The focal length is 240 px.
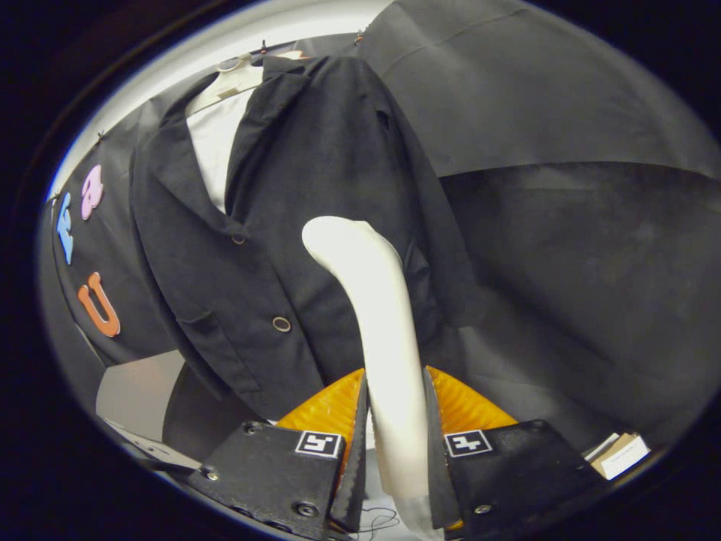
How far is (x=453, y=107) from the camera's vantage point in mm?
323

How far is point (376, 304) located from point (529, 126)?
0.36 m

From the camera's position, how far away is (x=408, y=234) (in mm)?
309

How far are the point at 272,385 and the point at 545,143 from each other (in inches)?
22.33

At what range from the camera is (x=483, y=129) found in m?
0.30

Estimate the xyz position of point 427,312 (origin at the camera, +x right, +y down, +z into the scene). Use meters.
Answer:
(0.098, 0.071, 0.342)

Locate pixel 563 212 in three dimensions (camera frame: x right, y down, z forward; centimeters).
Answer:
(29.9, -10.5, 25.7)

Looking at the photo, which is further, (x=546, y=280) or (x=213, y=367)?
(x=546, y=280)

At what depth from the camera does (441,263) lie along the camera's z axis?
32.2 cm

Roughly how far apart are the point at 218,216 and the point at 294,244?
10.4 centimetres

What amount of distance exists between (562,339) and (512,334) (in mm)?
155

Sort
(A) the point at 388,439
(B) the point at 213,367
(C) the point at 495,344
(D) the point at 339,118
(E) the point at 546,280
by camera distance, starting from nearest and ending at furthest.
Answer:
(A) the point at 388,439 → (D) the point at 339,118 → (B) the point at 213,367 → (E) the point at 546,280 → (C) the point at 495,344

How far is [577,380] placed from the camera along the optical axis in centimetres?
32.2

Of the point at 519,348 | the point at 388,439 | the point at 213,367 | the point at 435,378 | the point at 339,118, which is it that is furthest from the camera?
the point at 519,348

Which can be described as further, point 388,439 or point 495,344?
point 495,344

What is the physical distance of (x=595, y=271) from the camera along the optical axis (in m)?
0.23

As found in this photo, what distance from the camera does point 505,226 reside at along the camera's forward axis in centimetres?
38.0

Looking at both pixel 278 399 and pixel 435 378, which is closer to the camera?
pixel 435 378

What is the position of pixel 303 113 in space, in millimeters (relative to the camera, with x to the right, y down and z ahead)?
(-81, -221, 233)

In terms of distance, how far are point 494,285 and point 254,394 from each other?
543 millimetres

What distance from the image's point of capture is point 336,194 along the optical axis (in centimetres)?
27.1

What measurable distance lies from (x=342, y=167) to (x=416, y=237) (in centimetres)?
14.3

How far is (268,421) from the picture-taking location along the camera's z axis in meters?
0.32
